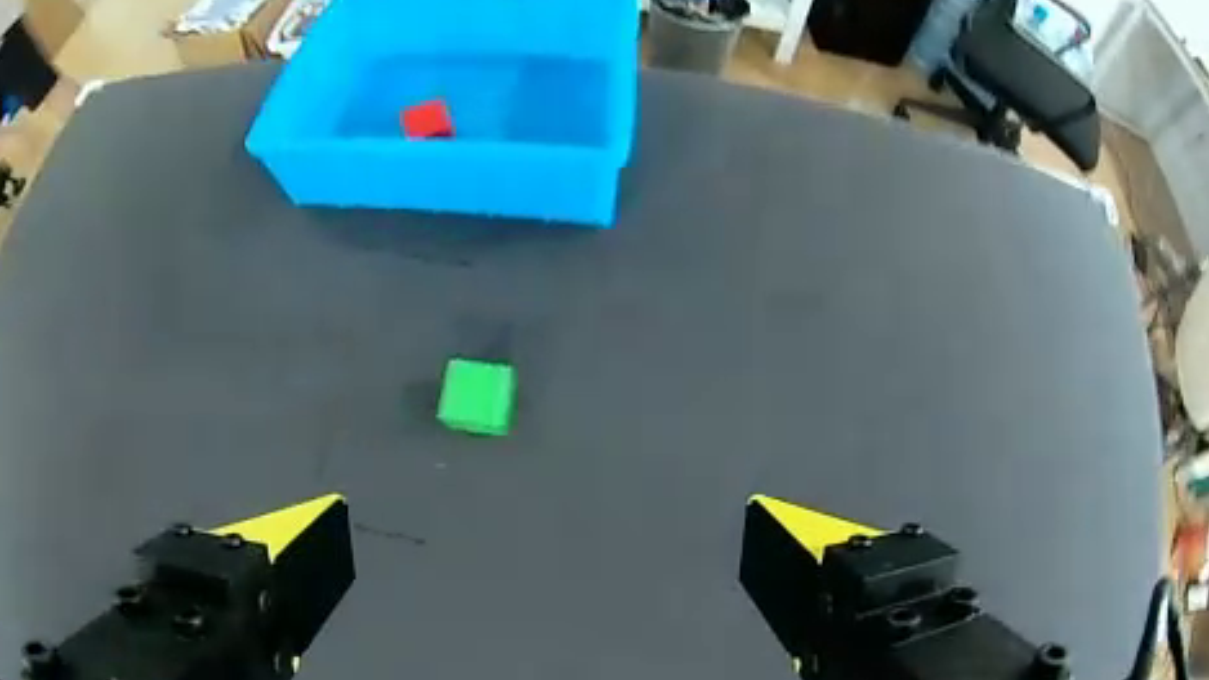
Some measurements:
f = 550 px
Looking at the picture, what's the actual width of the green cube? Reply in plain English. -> The green cube measures 37 mm across.
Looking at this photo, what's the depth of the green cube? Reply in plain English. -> By my estimate, the green cube is 255 mm from the camera.
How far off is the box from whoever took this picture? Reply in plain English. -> The picture puts the box at a depth of 299 mm.
